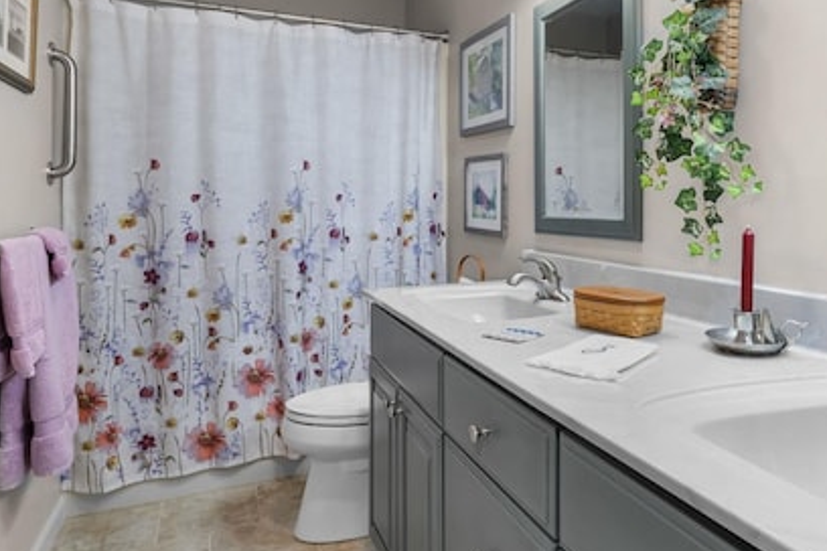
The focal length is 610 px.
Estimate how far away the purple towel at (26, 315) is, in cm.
140.7
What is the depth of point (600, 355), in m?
1.070
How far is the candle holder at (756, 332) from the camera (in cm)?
109.9
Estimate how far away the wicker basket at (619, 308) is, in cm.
129.5
